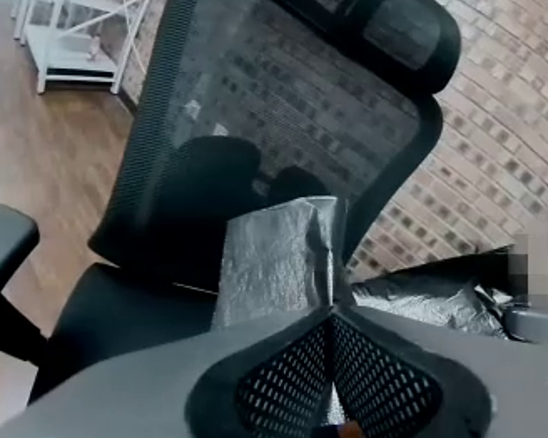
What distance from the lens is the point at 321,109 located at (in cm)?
36.5

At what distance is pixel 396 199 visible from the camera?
2.976ft

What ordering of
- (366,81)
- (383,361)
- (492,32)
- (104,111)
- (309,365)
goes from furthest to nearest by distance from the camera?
(104,111), (492,32), (366,81), (309,365), (383,361)

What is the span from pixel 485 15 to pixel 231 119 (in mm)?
978

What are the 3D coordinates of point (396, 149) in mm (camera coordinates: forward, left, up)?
(411, -222, 124)

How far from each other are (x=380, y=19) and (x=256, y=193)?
13.20 inches

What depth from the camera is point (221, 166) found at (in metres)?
0.38

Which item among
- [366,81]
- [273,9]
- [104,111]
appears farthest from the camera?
[104,111]

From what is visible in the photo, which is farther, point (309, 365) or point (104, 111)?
point (104, 111)

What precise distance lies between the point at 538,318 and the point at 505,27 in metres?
1.01

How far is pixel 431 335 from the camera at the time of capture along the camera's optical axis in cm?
7.6

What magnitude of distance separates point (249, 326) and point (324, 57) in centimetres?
37.9

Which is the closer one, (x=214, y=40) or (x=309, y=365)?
(x=309, y=365)

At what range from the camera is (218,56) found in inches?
12.33

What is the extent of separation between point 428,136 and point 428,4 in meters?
0.24

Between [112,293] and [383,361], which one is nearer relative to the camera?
[383,361]

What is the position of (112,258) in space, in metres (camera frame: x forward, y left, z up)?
(0.450, 0.294, -0.077)

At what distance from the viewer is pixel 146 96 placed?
320 millimetres

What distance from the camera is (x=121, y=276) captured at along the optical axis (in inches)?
18.51

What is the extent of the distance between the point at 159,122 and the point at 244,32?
0.572 ft

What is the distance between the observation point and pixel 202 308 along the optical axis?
0.51 meters

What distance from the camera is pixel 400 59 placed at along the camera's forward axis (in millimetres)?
315

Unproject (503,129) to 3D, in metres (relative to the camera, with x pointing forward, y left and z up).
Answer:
(0.611, -0.792, 0.292)
